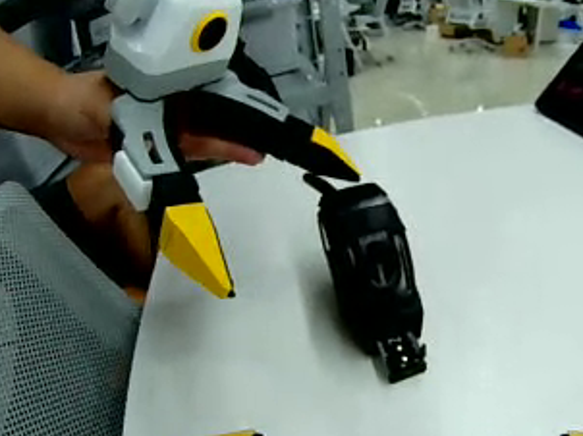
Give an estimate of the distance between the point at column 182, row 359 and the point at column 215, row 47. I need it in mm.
about 213mm
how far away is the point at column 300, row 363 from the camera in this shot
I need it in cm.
about 25.8cm
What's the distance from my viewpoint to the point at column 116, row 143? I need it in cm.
about 21.1cm
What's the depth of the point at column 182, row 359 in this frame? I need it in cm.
about 28.7cm
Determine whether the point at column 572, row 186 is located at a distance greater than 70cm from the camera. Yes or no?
no
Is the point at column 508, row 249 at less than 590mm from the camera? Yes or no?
yes
